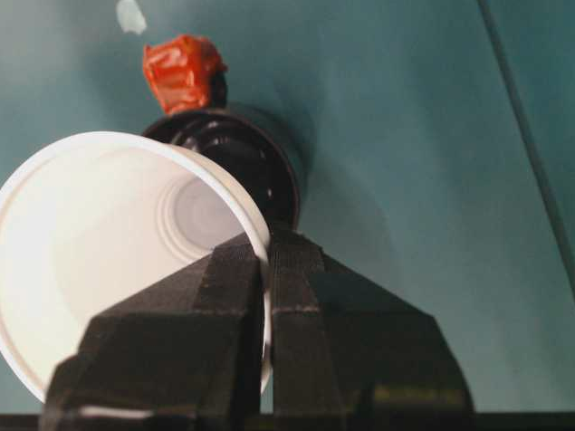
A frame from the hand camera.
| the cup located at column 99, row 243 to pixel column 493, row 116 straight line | 194 millimetres |
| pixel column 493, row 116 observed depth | 268 millimetres |
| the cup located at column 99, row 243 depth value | 158 millimetres |
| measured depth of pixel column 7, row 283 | 138 millimetres |
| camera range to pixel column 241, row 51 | 274 millimetres |
